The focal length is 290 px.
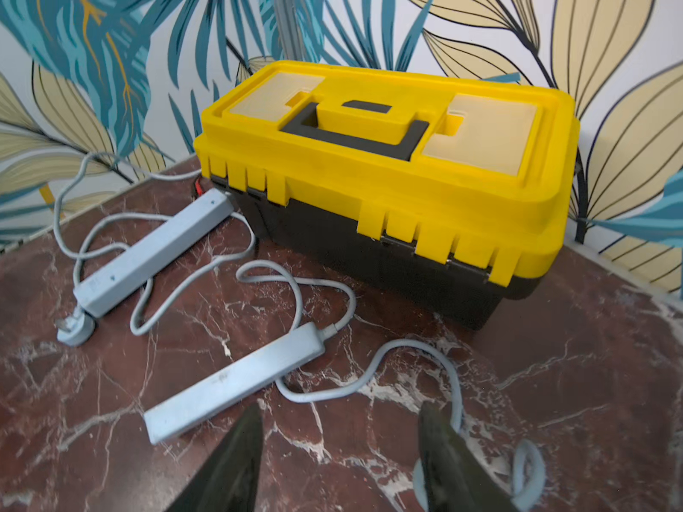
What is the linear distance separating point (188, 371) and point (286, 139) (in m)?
0.266

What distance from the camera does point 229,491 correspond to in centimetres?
6.8

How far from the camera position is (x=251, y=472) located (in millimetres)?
84

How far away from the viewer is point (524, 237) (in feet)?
0.627

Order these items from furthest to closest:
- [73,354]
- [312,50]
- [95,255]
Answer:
[312,50], [95,255], [73,354]

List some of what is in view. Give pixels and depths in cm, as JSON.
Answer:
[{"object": "yellow toolbox", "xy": [379, 178], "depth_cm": 22.3}]

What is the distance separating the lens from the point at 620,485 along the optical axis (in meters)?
0.236

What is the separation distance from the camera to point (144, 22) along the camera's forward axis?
504 mm

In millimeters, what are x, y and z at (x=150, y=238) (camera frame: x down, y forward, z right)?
(-24, 415, -277)

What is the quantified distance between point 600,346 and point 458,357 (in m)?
0.142

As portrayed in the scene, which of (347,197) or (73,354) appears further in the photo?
(73,354)

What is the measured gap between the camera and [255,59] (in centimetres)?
65.4

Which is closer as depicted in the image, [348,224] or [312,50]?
[348,224]

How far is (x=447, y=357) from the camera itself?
1.007 feet

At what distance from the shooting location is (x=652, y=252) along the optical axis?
33.5 centimetres

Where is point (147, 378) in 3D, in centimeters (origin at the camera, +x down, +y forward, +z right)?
(13.2, 33.2, -22.5)

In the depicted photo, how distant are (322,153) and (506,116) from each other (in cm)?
15.6

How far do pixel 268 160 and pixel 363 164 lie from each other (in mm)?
102
